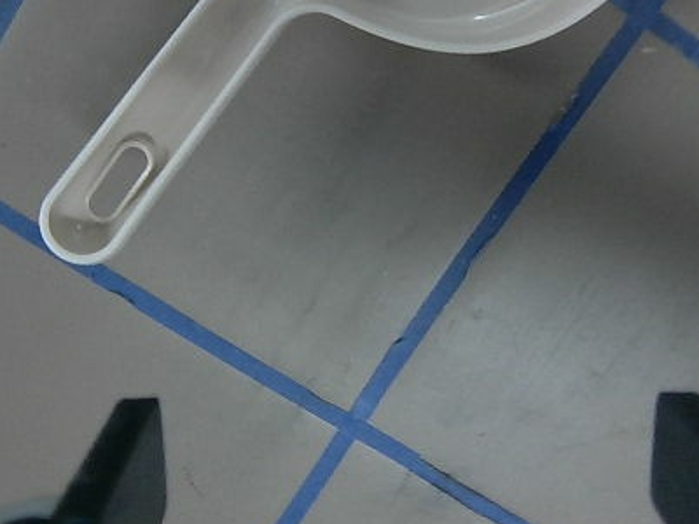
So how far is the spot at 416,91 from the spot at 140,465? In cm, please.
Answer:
27.1 cm
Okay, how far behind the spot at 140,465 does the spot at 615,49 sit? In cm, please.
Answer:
23.6 cm
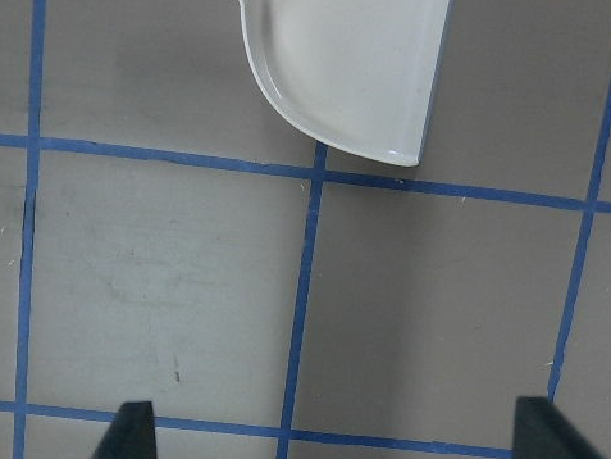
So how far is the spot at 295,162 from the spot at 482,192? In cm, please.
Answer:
16.4 cm
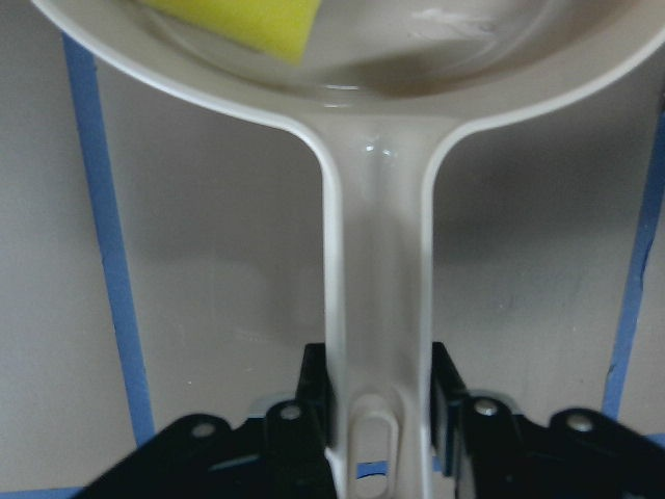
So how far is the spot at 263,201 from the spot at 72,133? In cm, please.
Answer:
7.7 cm
